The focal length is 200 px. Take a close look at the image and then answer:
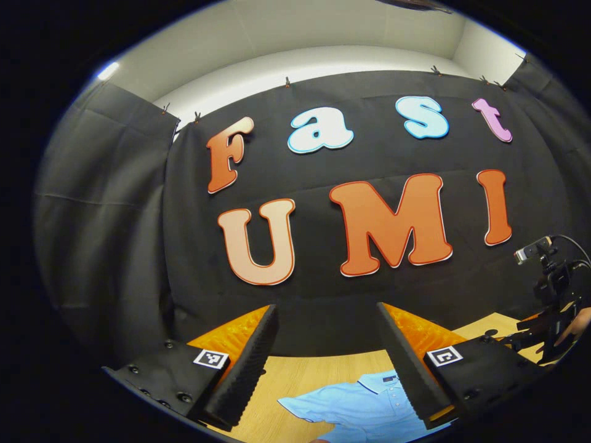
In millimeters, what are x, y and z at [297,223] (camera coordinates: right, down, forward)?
(7, 6, 641)

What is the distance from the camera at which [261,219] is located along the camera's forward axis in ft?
2.24

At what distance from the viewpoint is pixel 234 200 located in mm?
723

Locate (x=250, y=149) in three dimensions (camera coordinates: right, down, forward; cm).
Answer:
(-18.8, -32.0, 72.3)

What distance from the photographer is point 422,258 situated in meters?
0.51

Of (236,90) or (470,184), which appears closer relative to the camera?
(470,184)

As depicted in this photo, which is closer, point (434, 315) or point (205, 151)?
point (434, 315)

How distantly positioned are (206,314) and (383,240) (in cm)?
83.2

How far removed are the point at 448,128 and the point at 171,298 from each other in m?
1.53

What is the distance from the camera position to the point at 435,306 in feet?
1.51

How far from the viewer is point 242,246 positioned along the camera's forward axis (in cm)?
69.9

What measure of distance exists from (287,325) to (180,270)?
1.875ft

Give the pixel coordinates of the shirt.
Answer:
[363, 407]

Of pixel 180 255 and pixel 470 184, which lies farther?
pixel 180 255

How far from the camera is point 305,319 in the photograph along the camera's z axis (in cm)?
62.4

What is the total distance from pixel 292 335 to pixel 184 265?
1.915 ft

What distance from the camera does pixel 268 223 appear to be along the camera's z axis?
0.67 metres

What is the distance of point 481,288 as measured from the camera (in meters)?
0.41
